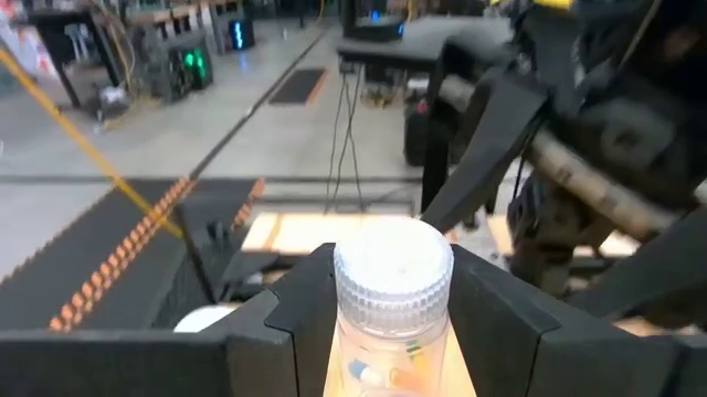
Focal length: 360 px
Query: Tell me the up/down offset of the white ribbed cap at x=393, y=259 relative to the end effector's line of sight in the wrist image.
Result: Up by 12 millimetres.
